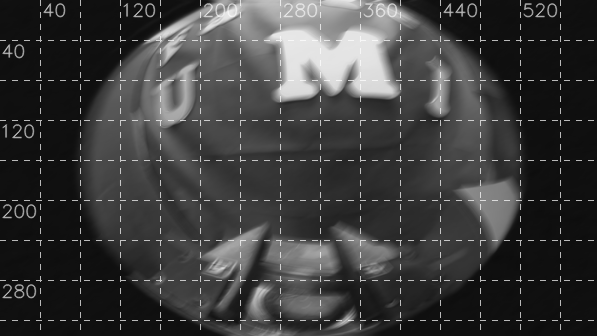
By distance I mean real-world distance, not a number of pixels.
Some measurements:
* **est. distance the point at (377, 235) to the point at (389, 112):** 66 cm.
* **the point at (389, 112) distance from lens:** 37 cm.
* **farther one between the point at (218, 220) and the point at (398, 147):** The point at (218, 220).
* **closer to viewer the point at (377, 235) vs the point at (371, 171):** The point at (371, 171).
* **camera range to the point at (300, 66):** 33 cm.
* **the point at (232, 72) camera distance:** 35 cm.
